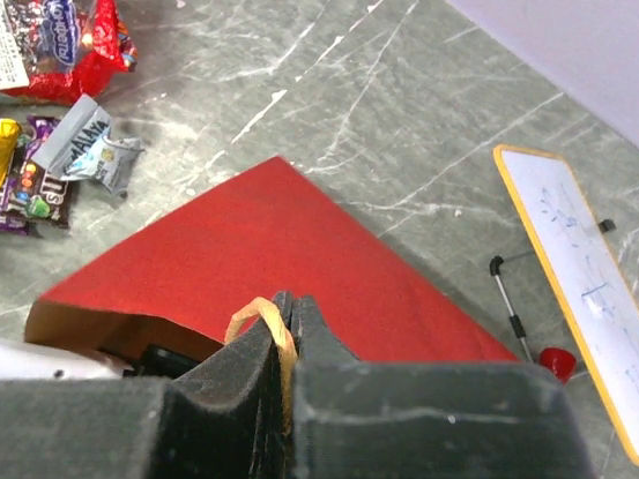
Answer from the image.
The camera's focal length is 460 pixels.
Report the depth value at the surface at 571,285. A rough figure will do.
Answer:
About 409 mm
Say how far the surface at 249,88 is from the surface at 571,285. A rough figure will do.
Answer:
About 414 mm
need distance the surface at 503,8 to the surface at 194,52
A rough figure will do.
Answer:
About 409 mm
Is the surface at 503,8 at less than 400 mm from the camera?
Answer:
No
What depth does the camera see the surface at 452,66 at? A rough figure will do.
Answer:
About 614 mm
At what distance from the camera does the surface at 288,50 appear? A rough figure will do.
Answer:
About 582 mm
